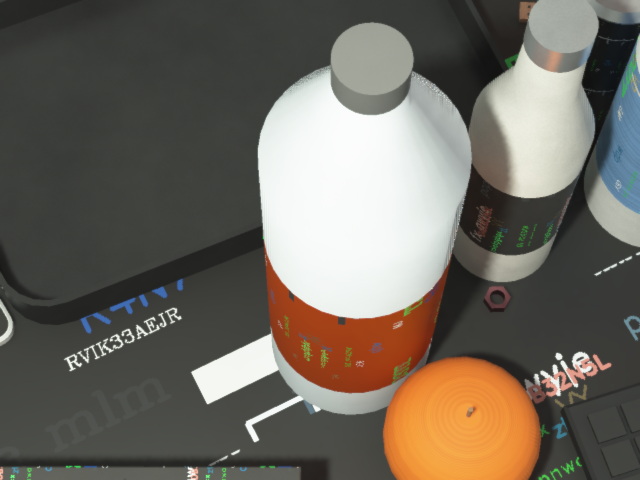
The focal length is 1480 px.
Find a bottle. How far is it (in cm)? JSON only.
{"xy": [359, 220], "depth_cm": 58.0}
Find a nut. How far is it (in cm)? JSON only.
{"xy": [499, 292], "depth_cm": 82.9}
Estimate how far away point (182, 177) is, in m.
0.856
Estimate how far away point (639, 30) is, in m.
0.759
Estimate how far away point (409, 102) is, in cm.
55.5
